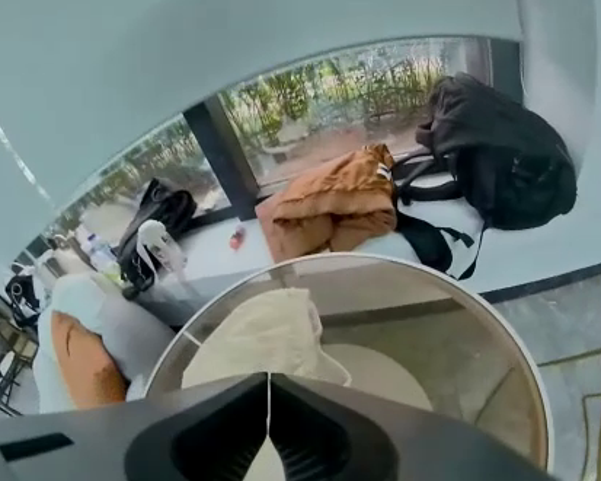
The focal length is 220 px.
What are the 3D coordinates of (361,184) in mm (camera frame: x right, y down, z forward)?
(138, -127, 497)

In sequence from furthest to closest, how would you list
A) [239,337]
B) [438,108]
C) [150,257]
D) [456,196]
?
[150,257] → [456,196] → [438,108] → [239,337]

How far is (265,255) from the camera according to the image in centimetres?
58.9

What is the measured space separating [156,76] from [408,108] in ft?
2.639

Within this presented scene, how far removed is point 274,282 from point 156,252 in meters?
0.434

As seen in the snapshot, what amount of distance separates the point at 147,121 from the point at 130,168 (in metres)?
0.647

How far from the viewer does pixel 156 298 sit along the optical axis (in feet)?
2.249

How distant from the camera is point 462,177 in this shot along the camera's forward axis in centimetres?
49.6

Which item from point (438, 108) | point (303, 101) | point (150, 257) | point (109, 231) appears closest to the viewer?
point (438, 108)

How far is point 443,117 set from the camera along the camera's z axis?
39.8 cm

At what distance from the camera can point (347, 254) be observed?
0.426m

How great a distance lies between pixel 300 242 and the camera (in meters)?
0.538

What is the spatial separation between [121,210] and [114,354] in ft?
3.206

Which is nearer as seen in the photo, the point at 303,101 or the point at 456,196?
the point at 456,196

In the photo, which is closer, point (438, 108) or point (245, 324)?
point (245, 324)

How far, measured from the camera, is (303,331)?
27.9cm

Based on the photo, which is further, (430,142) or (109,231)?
(109,231)

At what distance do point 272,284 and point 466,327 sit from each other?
36.5 cm

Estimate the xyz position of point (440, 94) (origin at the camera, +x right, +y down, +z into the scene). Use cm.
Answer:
(32.6, -34.0, 43.7)

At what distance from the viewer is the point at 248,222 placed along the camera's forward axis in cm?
75.5

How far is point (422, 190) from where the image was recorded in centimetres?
60.2

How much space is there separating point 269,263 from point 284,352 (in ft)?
1.094

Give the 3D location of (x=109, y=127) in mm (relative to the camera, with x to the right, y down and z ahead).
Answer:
(-552, -360, 490)
